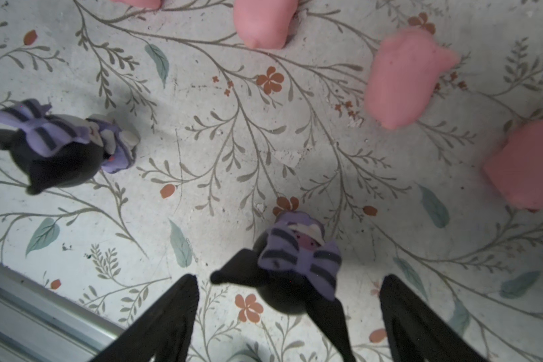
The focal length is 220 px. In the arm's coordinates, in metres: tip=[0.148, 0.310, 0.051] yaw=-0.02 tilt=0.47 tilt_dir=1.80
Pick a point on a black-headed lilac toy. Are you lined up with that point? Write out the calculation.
Black-headed lilac toy: at (298, 265)
Spot straight below the gripper: (287, 286)
Gap right in the picture ≈ 0.006 m
Gap up in the picture ≈ 0.015 m
Picture right, in the arm's axes = (cos(yaw), sin(yaw)) = (cos(-0.02), sin(-0.02)) = (1.000, -0.020)
Picture up, in the arm's axes = (-sin(yaw), cos(yaw)) = (0.020, 1.000)
Move = gap right × picture right + gap up × picture up = 0.006 × (1.000, -0.020) + 0.015 × (0.020, 1.000) = (0.006, 0.015) m
Goal = tip + move = (0.148, 0.310) + (0.006, 0.015) = (0.154, 0.325) m
Distance to move = √(0.006² + 0.015²) = 0.016 m
Lined up (within 0.02 m)? 0.016 < 0.02, so yes
